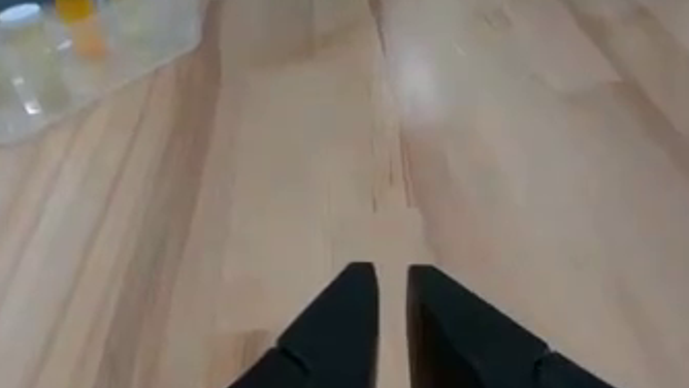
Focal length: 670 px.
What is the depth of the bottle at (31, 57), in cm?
42.9
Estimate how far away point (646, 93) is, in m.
0.381
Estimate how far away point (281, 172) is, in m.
0.367
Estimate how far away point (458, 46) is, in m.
0.461
